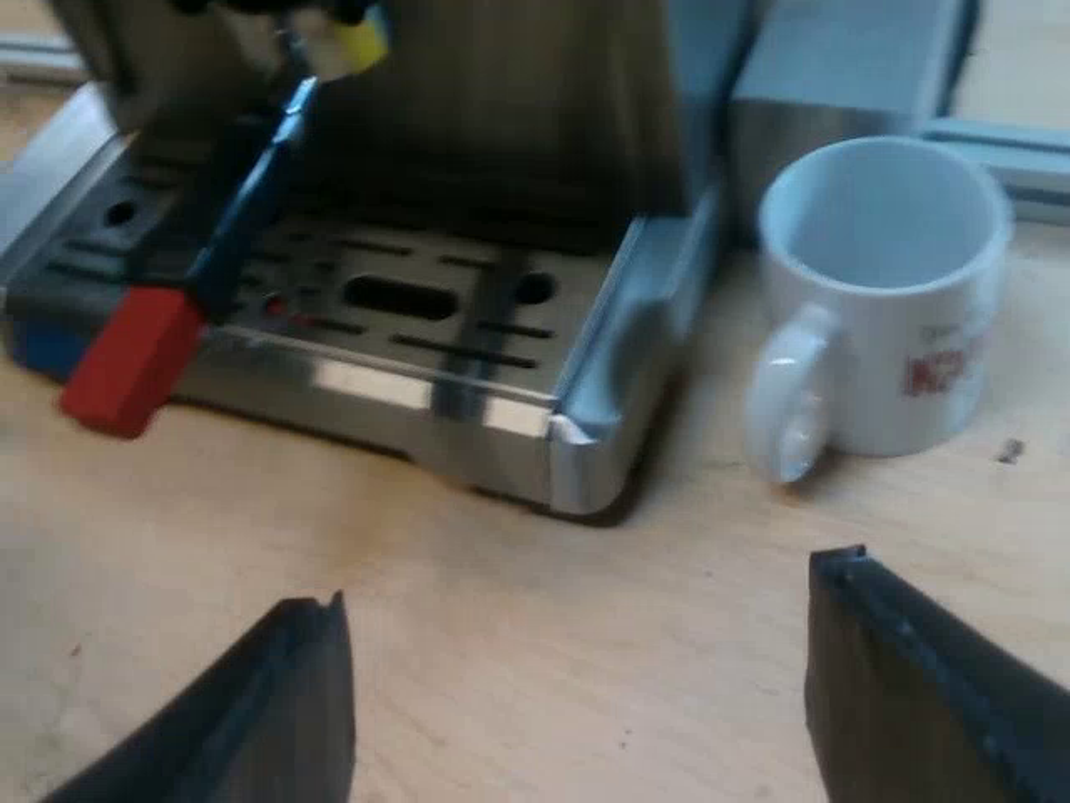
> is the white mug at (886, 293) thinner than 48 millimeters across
Nope.
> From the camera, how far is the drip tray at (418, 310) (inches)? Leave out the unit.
17.2
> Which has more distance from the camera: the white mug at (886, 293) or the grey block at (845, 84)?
grey block
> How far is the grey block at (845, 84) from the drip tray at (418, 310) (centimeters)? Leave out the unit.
20.1
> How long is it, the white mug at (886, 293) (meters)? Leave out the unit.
0.122
